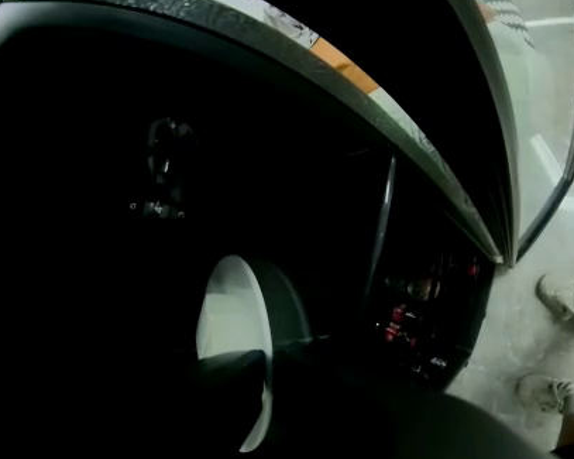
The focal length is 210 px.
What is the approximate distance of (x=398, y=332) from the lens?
0.53 metres

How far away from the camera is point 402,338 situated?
520mm

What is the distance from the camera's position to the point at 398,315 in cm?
54.2

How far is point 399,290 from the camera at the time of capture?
1.689 feet
